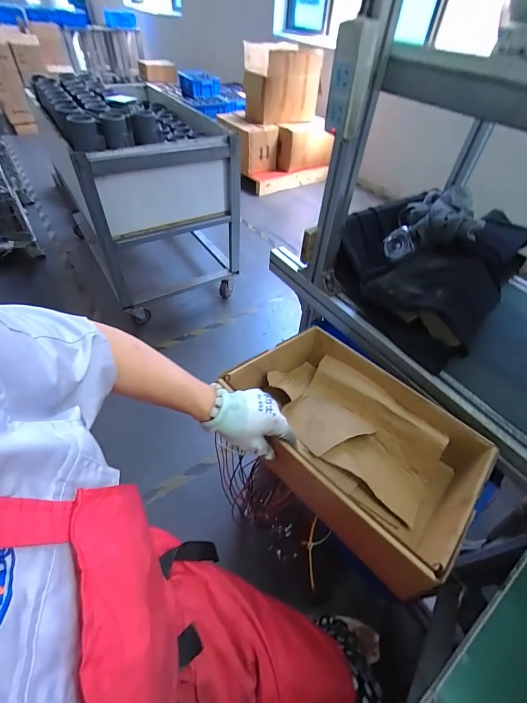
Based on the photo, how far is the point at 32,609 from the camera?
0.168 metres

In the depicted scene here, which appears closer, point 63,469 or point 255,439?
point 63,469

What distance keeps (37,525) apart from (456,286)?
69.0 centimetres

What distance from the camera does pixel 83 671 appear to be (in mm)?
163

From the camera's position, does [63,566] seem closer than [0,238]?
Yes

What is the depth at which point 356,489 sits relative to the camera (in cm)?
48.5

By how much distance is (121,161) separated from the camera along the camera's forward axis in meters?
1.157

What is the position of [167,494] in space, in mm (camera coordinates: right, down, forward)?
(-323, 481, 1082)

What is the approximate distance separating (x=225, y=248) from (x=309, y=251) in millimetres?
1292

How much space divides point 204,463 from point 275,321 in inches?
31.17

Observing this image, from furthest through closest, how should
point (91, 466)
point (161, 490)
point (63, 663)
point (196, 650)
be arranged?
point (161, 490) > point (196, 650) > point (91, 466) > point (63, 663)

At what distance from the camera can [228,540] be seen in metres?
1.024

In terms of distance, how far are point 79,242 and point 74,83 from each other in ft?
2.926

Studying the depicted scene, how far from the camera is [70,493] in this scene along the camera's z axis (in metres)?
0.215

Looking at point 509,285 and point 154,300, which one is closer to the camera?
point 509,285

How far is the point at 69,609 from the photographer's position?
0.609 feet

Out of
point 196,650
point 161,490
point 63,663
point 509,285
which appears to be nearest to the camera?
point 63,663

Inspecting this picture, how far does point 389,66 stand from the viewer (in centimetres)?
47.0

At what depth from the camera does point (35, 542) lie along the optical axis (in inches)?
6.96

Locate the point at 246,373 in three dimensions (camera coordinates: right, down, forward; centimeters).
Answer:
(-2.9, 3.6, 54.0)

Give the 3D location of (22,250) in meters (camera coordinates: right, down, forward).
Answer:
(-1.379, -0.576, 1.837)

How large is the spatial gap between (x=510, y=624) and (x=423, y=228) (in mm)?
702

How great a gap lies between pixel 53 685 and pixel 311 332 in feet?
1.823
